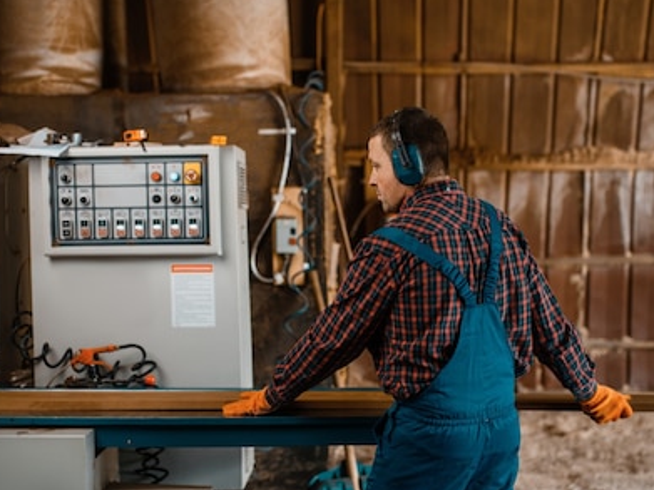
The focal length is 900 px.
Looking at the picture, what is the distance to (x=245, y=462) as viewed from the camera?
325 centimetres

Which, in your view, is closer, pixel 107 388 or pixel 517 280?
pixel 517 280

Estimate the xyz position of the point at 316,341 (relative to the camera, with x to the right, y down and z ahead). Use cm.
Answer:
(-3, 26, 241)

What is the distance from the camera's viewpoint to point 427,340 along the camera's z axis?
2.30m

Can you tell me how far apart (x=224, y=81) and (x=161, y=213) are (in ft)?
4.42

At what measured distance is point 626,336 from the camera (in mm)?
6303

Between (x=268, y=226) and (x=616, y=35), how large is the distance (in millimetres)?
2894

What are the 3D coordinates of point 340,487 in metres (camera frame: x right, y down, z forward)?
(0.06, 1.11, 4.07)

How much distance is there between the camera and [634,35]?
230 inches

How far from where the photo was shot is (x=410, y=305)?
7.61 ft

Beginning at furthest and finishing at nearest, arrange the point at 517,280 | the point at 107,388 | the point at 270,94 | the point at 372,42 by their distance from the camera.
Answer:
1. the point at 372,42
2. the point at 270,94
3. the point at 107,388
4. the point at 517,280

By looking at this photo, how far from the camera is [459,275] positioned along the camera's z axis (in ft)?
7.60

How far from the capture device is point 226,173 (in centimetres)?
319

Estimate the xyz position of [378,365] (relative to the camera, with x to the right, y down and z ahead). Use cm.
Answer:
(14, 33, 242)

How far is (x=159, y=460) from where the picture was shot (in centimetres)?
318

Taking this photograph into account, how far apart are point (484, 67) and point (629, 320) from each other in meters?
2.06

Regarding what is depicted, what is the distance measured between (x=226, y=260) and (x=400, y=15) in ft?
9.96

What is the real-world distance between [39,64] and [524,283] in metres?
2.84

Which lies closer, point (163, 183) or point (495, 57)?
point (163, 183)

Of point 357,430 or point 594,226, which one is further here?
point 594,226

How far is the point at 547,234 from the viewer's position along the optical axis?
244 inches

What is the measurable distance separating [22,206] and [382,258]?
1.59 m

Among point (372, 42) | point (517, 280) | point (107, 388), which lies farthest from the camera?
point (372, 42)
